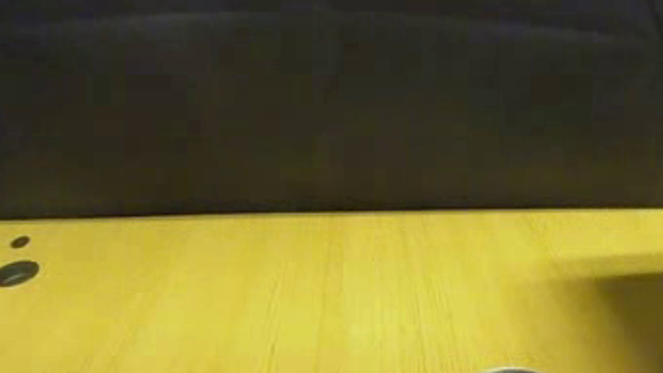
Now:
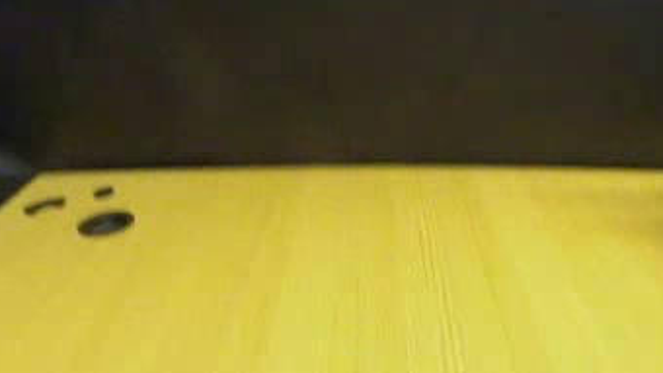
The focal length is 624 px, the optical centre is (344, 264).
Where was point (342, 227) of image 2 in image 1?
[197, 279]
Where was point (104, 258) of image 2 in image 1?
[12, 304]
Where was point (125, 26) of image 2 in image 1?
[18, 100]
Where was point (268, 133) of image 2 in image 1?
[150, 188]
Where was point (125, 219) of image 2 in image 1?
[32, 269]
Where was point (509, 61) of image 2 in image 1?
[361, 116]
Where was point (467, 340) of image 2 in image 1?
out of view
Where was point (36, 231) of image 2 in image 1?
out of view
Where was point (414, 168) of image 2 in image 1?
[285, 216]
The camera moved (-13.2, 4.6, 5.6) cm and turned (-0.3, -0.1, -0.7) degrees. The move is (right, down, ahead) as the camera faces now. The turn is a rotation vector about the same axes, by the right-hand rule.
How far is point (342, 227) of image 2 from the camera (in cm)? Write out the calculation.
Same point in image 1: (197, 279)
Lens distortion: small
With the camera's turn undone = (197, 279) rotated by (0.3, 0.1, 0.7) degrees = (198, 274)
Shift in x = 198 − 342 = -144 px
Pixels from centre = 198 − 344 = -146 px
Depth = (focal length × move right − pixels from centre × move ahead) / shift = (624 × (-13.2) − (-146) × 5.6) / (-144) = (-8236.8 − (-817.6)) / (-144) = -7419.2 / (-144) = 51.5 cm
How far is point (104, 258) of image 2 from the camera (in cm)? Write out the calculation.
Same point in image 1: (12, 304)
Lens distortion: too large to triangulate
Depth by eye ≈ 46.4 cm
